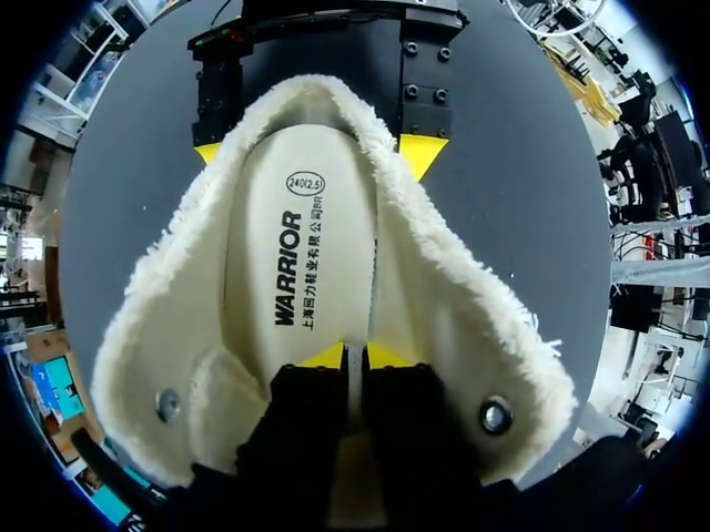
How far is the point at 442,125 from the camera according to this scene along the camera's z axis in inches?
3.03

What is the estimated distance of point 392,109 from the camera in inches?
4.86

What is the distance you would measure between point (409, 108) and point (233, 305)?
114mm

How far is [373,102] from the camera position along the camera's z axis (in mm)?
123

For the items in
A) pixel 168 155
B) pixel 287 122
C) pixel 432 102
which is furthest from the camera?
pixel 168 155

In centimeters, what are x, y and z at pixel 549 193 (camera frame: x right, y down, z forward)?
(14.5, -5.1, 12.7)

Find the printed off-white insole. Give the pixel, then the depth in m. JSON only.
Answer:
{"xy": [298, 266], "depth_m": 0.099}

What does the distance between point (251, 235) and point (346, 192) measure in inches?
1.89

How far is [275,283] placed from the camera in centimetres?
10.3

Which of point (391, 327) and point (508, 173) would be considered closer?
point (391, 327)

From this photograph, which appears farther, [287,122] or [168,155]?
[168,155]

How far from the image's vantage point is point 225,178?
6.9cm

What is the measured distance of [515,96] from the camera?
0.419 feet

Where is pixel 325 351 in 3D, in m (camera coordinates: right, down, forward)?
(-0.014, 0.041, 0.098)

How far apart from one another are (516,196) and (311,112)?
0.439ft

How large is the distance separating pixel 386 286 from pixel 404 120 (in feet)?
0.23

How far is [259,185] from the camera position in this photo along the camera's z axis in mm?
100

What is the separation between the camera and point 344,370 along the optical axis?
8.6cm
